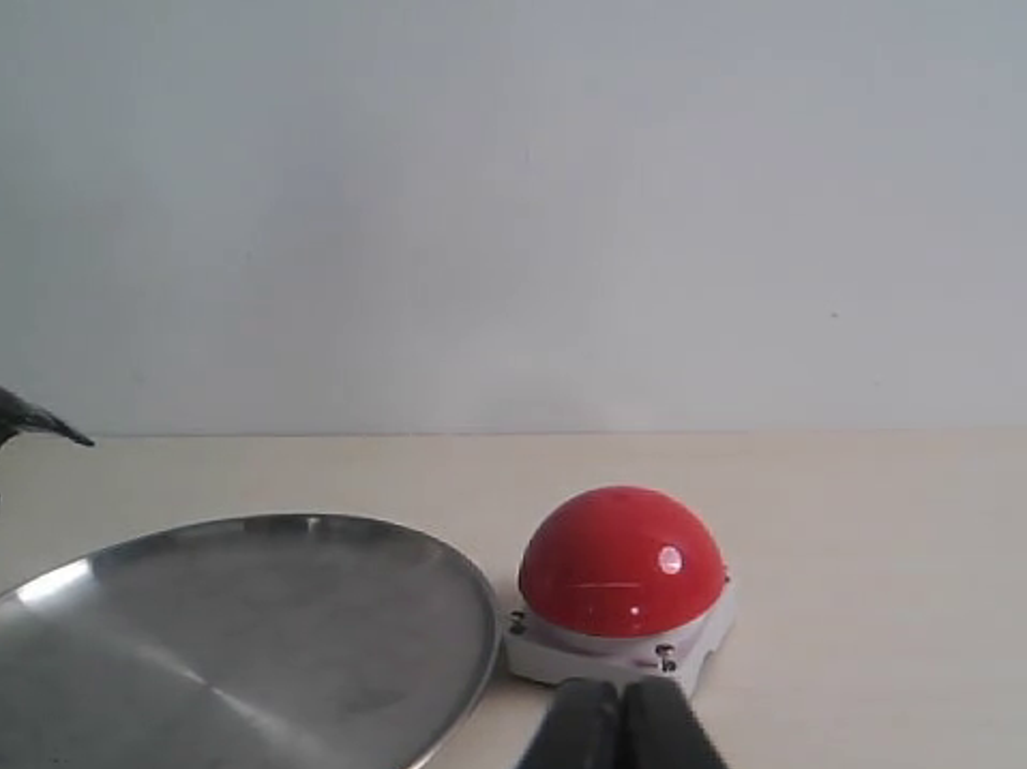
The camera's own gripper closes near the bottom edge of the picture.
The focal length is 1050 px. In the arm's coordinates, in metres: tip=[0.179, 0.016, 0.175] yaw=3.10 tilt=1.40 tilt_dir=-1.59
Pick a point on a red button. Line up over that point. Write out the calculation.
Red button: at (622, 562)
Going straight down, the gripper lands: below the image
Error right in the image ≈ -0.003 m
Error up in the image ≈ 0.281 m
Image right, in the arm's axes = (cos(yaw), sin(yaw)) = (cos(3.10), sin(3.10)) = (-0.999, 0.042)
Image up, in the arm's axes = (-sin(yaw), cos(yaw)) = (-0.042, -0.999)
Move = error right · image right + error up · image up = -0.003 · (-0.999, 0.042) + 0.281 · (-0.042, -0.999) = (-0.009, -0.281) m
Target = tip + move = (0.179, 0.016) + (-0.009, -0.281) = (0.170, -0.265) m
Length of the move = √((-0.009)² + (-0.281)²) = 0.281 m
Lined up to begin with (within 0.02 m)? 0.281 ≥ 0.02, so no
